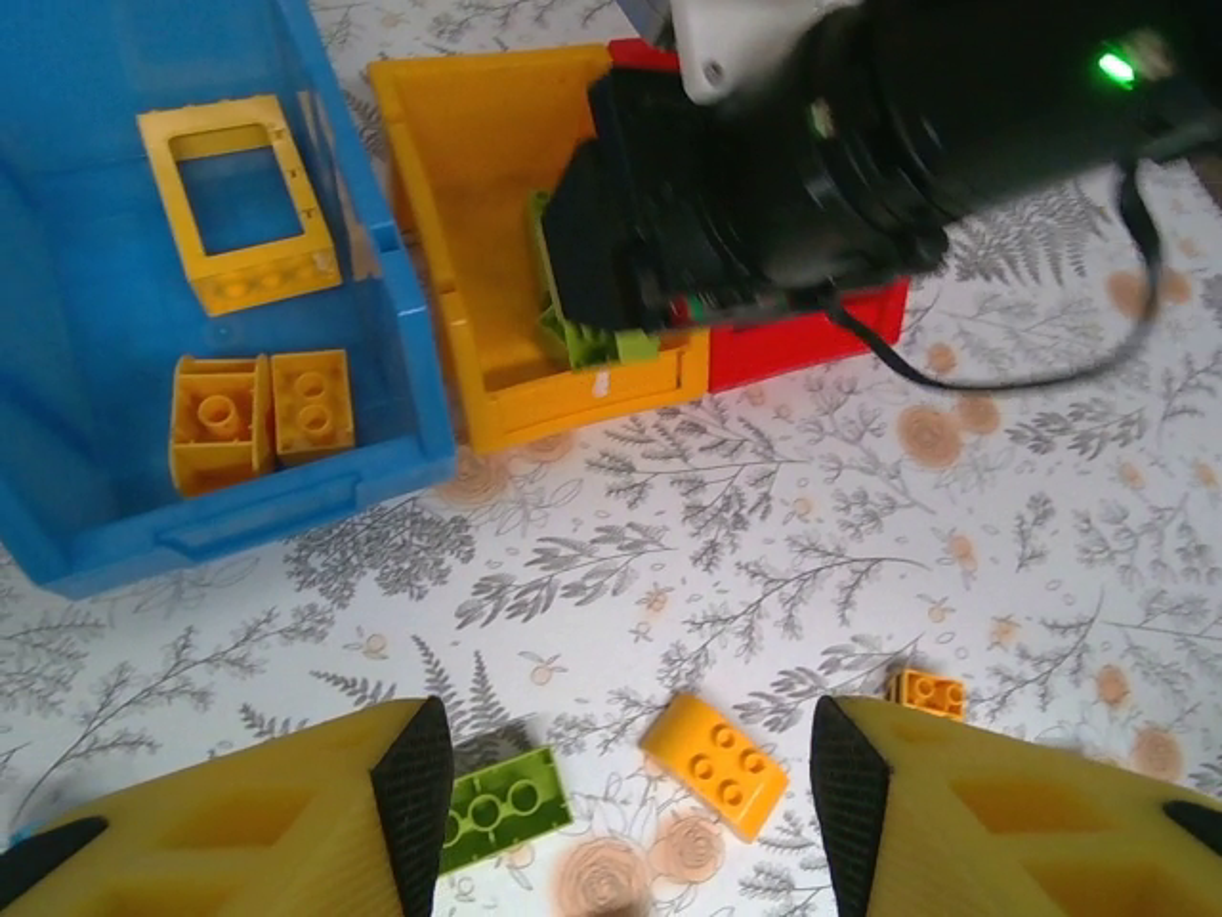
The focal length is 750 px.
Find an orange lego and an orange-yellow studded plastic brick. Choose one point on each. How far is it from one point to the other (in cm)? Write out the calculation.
Orange lego: pixel (312, 392), depth ~ 33.4 cm
Orange-yellow studded plastic brick: pixel (694, 744), depth ~ 31.8 cm
Difference in the image plane ~ 22.9 cm
Depth difference = 33.4 - 31.8 = 1.6 cm
Straight-line distance = sqrt(difference in the image plane**2 + depth difference**2) = sqrt(22.9**2 + 1.6**2) = 23.0 cm
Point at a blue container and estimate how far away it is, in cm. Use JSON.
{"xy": [100, 306], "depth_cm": 34.5}
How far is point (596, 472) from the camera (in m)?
0.37
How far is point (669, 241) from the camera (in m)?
0.19
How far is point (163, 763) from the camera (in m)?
0.29
